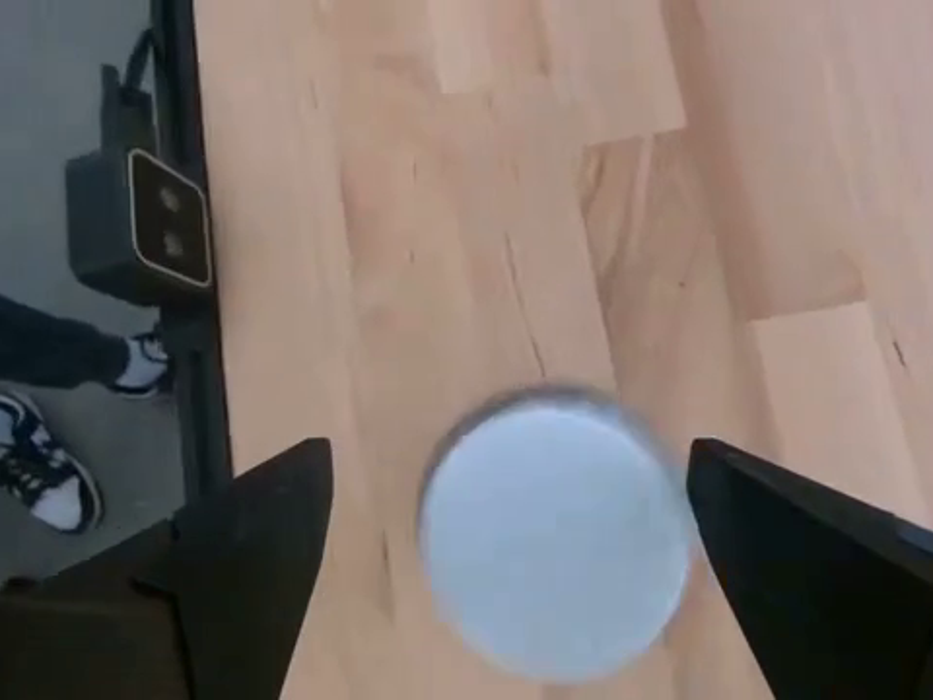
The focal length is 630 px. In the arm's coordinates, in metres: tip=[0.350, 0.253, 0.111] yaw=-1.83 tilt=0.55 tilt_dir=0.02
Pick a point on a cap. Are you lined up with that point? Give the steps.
Cap: at (648, 564)
Going straight down, the gripper lands at: (520, 461)
Gap right in the image ≈ 0.023 m
Gap up in the image ≈ -0.019 m
Image right, in the arm's axes = (cos(yaw), sin(yaw)) = (cos(-1.83), sin(-1.83)) = (-0.256, -0.967)
Image up, in the arm's axes = (-sin(yaw), cos(yaw)) = (0.967, -0.256)
Move = gap right * image right + gap up * image up = 0.023 * (-0.256, -0.967) + (-0.019) * (0.967, -0.256) = (-0.024, -0.017) m
New position = tip + move = (0.350, 0.253) + (-0.024, -0.017) = (0.326, 0.236) m
Distance to move = sqrt((-0.024)^2 + (-0.017)^2) = 0.029 m
Lined up (within 0.02 m)? 0.029 >= 0.02, so no
